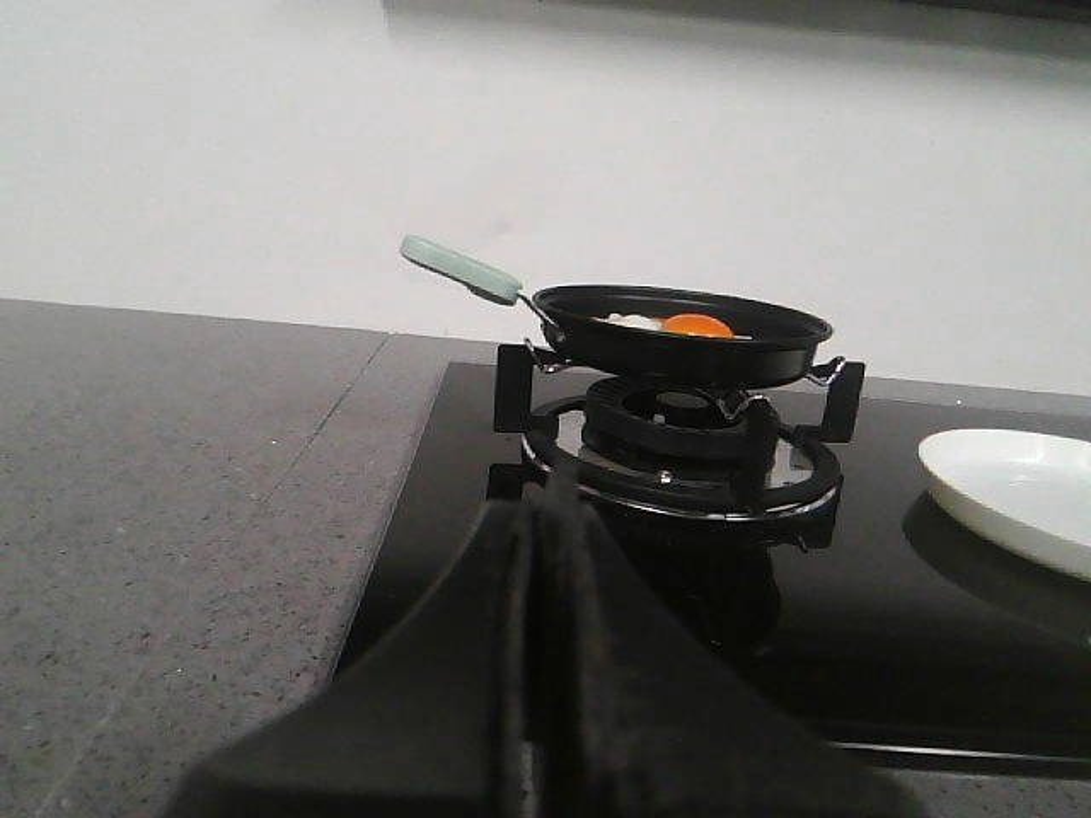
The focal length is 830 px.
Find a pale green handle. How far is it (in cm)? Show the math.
Position in the image: (461, 270)
Edge pixels: (402, 240), (518, 298)
Apparent span = sqrt((518 - 402)^2 + (298 - 240)^2) = 130 px
Actual span ≈ 6.4 cm
Distance = focal length * actual span / apparent span = 830 * 6.4 / 130 = 40.9 cm
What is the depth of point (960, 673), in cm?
29.9
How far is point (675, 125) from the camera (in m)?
0.696
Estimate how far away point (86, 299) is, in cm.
72.2
